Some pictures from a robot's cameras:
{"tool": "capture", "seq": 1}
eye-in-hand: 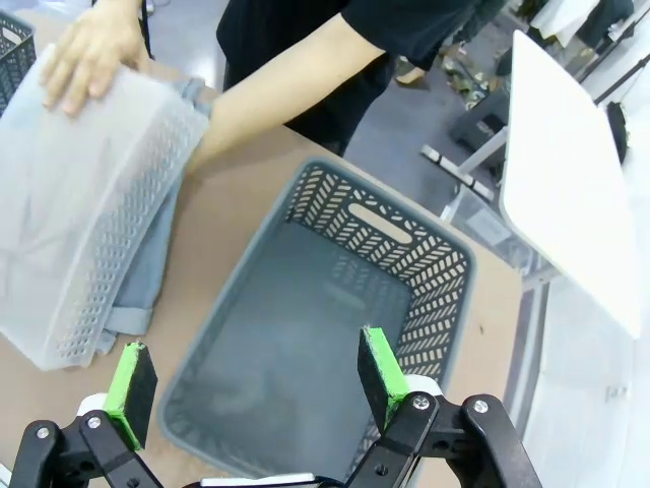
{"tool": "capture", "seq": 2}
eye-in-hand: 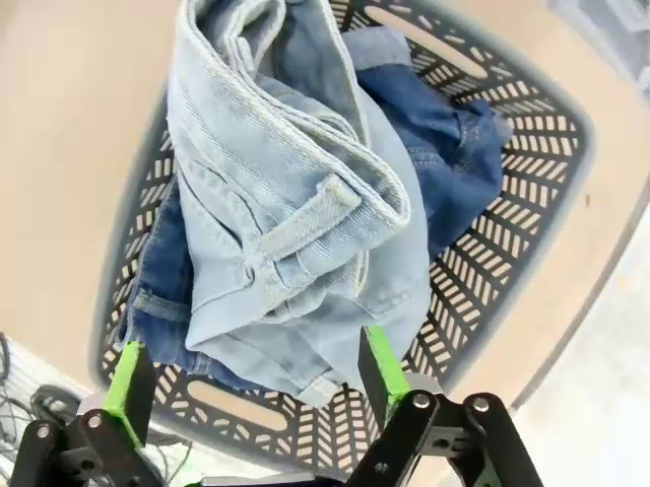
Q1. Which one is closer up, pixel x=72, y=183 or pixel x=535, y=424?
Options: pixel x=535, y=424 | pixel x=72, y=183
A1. pixel x=72, y=183

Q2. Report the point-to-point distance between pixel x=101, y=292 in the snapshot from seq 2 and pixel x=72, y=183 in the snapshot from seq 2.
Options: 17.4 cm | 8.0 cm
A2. 17.4 cm

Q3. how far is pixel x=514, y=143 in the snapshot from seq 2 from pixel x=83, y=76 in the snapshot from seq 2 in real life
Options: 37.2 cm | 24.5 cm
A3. 37.2 cm

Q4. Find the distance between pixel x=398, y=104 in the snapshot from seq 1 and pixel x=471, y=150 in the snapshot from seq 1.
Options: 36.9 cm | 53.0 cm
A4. 53.0 cm

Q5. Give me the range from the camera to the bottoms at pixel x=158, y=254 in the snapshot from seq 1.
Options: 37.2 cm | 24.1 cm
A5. 37.2 cm

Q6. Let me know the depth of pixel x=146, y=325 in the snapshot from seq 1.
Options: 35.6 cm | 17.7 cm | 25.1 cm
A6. 35.6 cm

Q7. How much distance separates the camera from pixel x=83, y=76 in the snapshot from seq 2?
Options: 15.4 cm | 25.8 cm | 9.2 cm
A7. 25.8 cm

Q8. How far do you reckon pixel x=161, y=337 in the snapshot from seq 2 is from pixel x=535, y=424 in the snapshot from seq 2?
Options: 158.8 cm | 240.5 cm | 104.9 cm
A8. 158.8 cm

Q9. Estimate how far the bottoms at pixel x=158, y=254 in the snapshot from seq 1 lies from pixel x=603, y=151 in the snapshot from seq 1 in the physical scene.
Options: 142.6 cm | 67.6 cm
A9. 142.6 cm

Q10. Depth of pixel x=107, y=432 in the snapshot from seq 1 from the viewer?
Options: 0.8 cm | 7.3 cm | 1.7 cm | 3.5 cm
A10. 7.3 cm

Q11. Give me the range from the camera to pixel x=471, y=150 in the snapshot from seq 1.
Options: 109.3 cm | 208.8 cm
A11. 208.8 cm

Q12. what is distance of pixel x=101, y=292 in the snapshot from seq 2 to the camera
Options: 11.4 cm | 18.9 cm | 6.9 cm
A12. 18.9 cm

